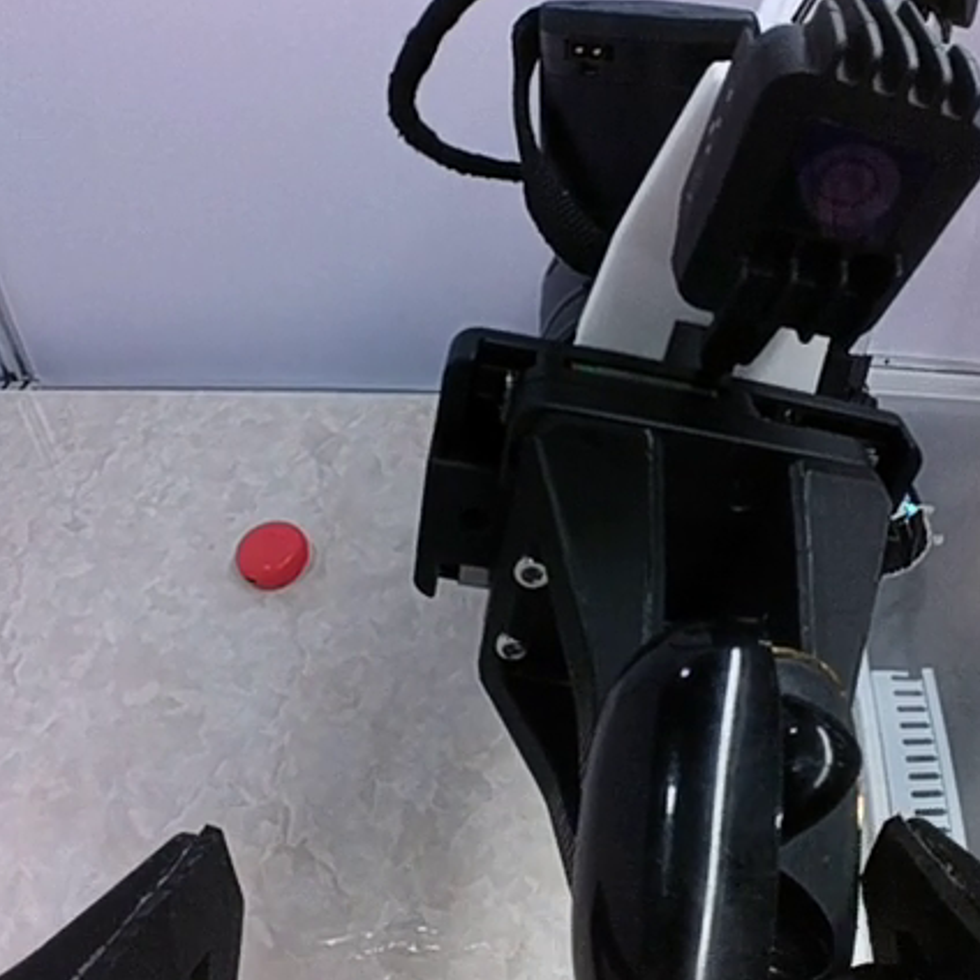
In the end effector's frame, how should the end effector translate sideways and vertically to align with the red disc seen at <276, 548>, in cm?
16.9 left, then 17.9 down
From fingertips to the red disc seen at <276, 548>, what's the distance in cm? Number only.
44.8
